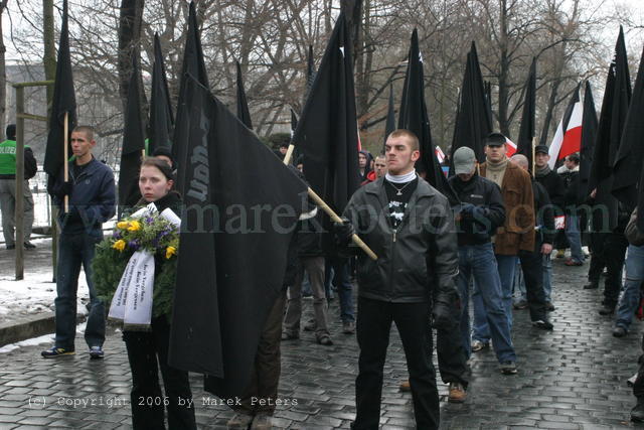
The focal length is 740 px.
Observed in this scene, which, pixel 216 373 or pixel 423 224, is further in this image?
pixel 423 224

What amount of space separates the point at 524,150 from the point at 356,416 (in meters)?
6.50

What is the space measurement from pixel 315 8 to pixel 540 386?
16.0m

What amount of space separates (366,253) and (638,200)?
7.03ft

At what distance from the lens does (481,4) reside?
2777 cm

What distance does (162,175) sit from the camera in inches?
197

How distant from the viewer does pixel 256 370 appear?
17.7ft

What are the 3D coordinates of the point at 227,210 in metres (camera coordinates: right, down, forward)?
(-0.54, -0.02, 4.29)

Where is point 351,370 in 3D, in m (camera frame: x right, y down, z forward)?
(0.28, 1.48, 7.11)

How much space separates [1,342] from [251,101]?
12810 millimetres

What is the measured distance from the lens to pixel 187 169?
13.7ft

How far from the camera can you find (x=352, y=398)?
613 cm

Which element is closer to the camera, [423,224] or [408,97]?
[423,224]

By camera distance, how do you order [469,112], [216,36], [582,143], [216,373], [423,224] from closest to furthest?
1. [216,373]
2. [423,224]
3. [469,112]
4. [582,143]
5. [216,36]

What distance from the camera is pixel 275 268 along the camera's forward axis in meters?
4.53

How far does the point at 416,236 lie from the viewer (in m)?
5.16

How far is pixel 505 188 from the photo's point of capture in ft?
26.4

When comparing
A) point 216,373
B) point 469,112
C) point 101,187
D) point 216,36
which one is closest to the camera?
point 216,373

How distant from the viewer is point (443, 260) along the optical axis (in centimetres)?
517

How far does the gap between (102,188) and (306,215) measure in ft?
9.42

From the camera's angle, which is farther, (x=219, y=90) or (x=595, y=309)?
(x=219, y=90)

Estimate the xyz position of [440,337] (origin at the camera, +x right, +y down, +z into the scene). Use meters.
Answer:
(0.99, 1.03, 6.24)

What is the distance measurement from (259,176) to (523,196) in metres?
4.38
